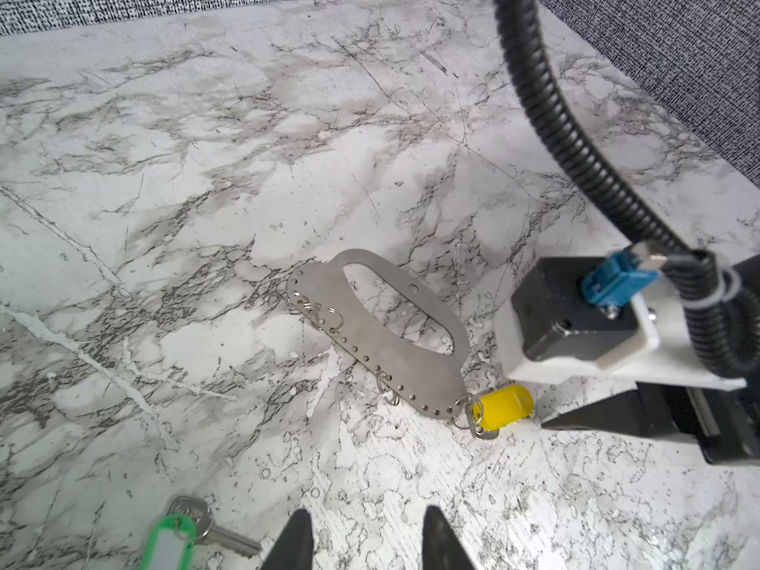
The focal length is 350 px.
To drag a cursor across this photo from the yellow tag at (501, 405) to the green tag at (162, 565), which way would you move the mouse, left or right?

left

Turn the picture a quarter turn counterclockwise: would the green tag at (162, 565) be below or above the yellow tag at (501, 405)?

below

